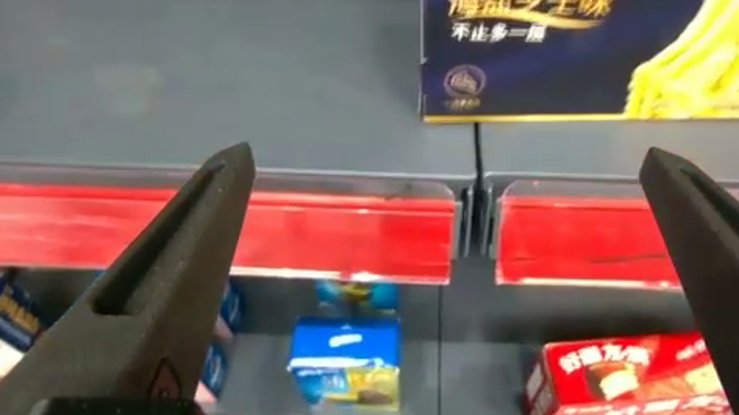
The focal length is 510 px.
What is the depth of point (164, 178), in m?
0.215
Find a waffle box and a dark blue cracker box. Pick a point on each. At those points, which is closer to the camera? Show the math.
Waffle box: pixel (621, 7), depth ≈ 18.7 cm
Dark blue cracker box: pixel (346, 350), depth ≈ 44.1 cm
Compare the depths: 18.7 < 44.1
Closer: waffle box
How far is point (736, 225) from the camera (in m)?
0.095
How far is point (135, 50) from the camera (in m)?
0.264
